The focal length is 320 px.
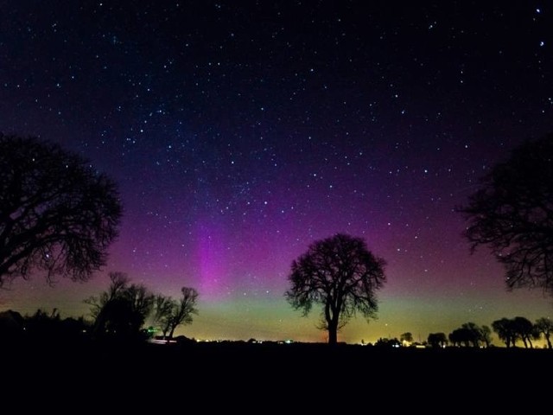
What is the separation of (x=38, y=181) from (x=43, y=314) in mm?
9101

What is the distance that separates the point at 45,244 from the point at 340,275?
2268cm

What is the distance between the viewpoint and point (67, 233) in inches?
764

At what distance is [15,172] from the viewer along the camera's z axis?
17594mm

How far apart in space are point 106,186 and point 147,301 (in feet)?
212

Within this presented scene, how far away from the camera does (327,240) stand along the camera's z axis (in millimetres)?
31922

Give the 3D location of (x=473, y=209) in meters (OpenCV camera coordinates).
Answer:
(10.74, 0.12, 17.66)

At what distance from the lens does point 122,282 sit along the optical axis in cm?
7581

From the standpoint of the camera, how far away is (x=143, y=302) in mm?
75625

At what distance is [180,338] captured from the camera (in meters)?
62.1

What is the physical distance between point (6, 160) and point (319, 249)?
24336mm

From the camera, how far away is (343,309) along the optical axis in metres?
29.3

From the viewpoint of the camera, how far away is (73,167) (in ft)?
64.8

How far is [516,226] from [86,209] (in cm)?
2431

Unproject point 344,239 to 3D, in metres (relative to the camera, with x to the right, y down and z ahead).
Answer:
(6.60, 3.15, 31.47)

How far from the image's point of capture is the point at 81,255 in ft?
65.5

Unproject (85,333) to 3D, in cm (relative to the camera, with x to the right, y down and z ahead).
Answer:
(-1045, 690, 1773)

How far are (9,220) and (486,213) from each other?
84.3 ft
